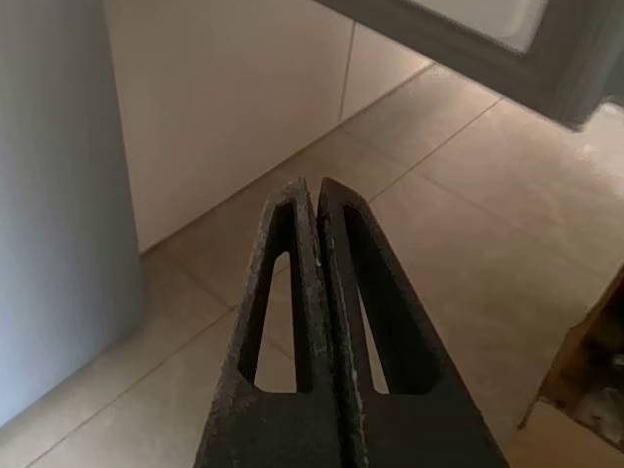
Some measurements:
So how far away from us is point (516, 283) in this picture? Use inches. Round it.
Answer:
About 51 inches
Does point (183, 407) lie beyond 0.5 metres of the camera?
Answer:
Yes
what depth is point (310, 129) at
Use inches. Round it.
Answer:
About 54 inches
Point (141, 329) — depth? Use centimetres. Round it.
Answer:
About 114 centimetres
